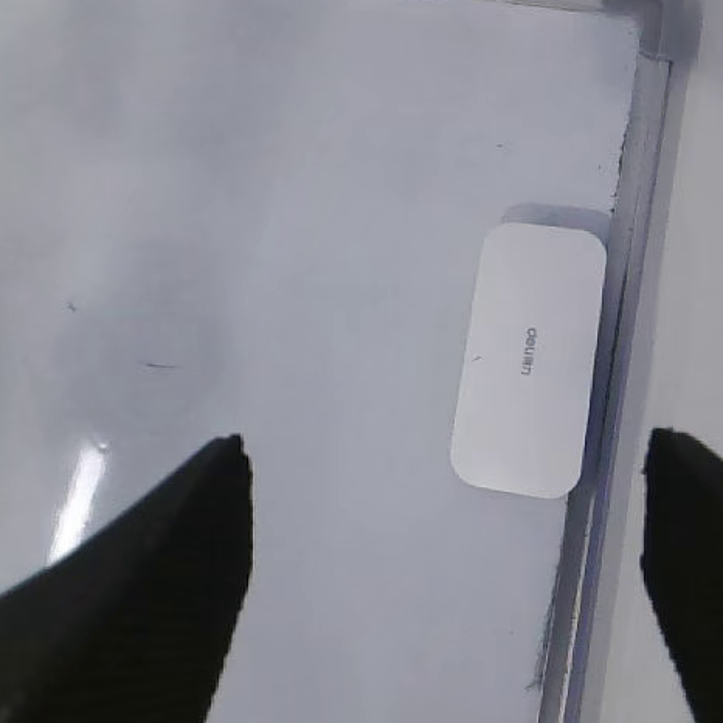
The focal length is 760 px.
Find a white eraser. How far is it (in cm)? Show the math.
Pixel: (520, 421)
Endpoints: (512, 490), (547, 227)
Span in pixels = √((547 − 512)² + (490 − 227)²) = 265 px
Actual span ≈ 13.1 cm
Distance = focal length × actual span ÷ span in pixels = 760 × 13.1 ÷ 265 = 37.6 cm
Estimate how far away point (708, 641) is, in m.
0.097
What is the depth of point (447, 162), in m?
0.426
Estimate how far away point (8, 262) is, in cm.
44.4
